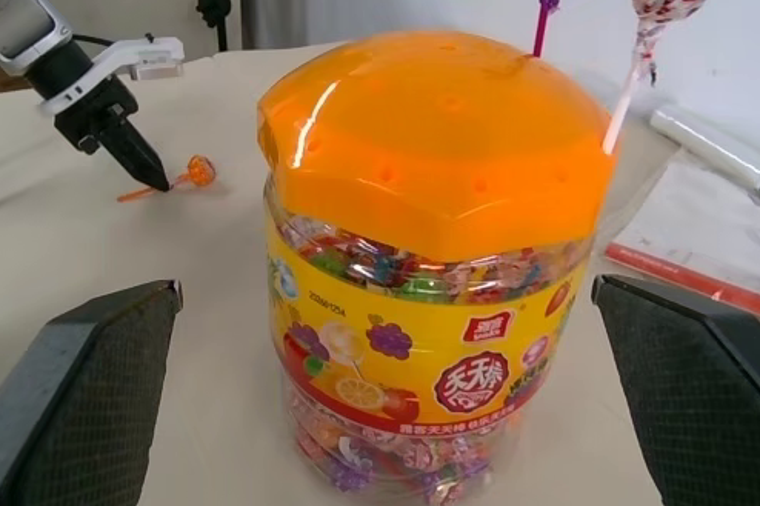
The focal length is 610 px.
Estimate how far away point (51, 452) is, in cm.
6.1
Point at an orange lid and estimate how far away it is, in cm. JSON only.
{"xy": [442, 145], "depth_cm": 19.7}
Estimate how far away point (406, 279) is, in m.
0.213
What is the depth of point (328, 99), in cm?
22.0
